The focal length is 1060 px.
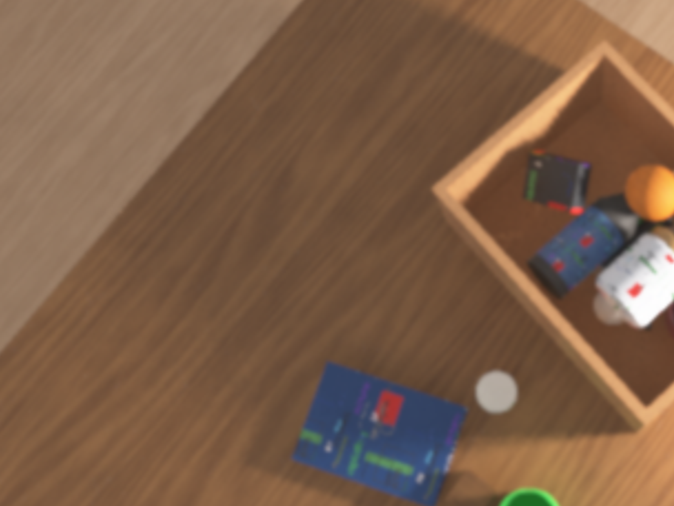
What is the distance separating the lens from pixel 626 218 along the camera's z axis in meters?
1.331

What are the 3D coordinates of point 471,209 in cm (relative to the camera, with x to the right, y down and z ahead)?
(19.0, -6.1, 149.3)

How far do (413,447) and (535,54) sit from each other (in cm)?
59.8

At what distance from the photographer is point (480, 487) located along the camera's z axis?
137.3cm

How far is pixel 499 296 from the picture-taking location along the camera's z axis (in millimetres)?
1471

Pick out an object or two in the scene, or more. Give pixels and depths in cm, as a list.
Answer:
- block [473,496]: 137.2 cm
- cap [497,391]: 142.6 cm
- jar [648,276]: 124.2 cm

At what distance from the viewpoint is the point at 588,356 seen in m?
1.259

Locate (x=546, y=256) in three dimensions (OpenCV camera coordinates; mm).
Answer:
(268, 5, 1336)

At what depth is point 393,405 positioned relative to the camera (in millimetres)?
1446

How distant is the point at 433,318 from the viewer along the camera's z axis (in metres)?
1.485

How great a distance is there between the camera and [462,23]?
1575mm

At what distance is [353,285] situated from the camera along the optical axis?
1.522 meters
